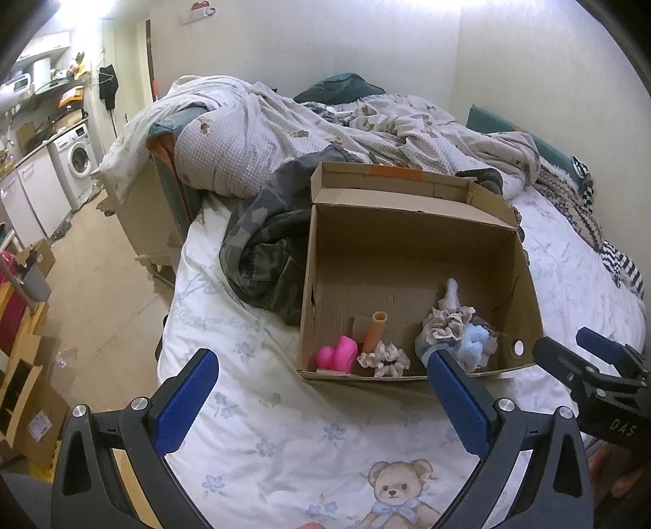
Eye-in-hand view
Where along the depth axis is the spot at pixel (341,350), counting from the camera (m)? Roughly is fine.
That's 0.26 meters.
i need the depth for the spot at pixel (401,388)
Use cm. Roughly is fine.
The camera is 26 centimeters from the spot at pixel (401,388).
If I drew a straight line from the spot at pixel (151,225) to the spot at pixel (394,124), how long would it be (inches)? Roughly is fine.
My estimate is 34 inches.
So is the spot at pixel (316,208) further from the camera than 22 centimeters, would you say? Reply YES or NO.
YES
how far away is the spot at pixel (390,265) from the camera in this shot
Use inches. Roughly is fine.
Around 14 inches.
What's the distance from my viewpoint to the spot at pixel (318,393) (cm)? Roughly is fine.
Looks like 26 centimeters.
